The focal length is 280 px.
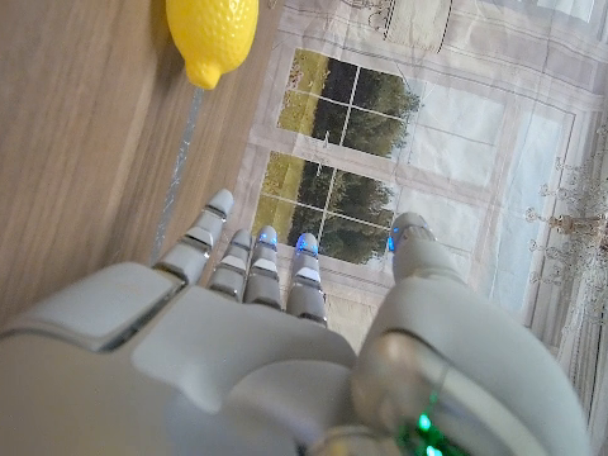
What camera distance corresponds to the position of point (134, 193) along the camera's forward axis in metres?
0.20

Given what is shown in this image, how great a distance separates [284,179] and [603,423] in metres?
0.73

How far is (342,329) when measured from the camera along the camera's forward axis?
518 mm

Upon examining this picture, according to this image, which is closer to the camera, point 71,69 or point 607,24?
point 71,69

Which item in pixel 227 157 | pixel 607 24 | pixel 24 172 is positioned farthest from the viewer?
pixel 607 24

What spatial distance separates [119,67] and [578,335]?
78.1cm

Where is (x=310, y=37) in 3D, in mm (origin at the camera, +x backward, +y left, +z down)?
(-551, -12, -336)

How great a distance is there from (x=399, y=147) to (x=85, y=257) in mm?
515

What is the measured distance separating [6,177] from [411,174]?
0.54 m

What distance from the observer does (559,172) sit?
22.28 inches

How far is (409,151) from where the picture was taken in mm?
544

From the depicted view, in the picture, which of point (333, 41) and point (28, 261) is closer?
point (28, 261)

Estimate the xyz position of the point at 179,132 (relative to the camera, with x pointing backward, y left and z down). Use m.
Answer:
(-0.244, 0.109, -0.077)

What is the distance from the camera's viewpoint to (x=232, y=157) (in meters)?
0.45

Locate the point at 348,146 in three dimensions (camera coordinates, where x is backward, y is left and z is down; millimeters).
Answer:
(-539, -84, -141)

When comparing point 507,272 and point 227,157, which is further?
point 507,272

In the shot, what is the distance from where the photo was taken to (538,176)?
0.56 metres

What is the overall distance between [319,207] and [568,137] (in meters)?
0.50

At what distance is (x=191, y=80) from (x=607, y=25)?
815mm

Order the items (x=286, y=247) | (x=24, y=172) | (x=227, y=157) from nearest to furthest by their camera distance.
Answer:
(x=24, y=172), (x=227, y=157), (x=286, y=247)

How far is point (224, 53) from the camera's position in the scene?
18.6 cm

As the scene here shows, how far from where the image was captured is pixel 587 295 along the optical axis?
55.2 cm

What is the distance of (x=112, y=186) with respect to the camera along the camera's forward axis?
0.17 m
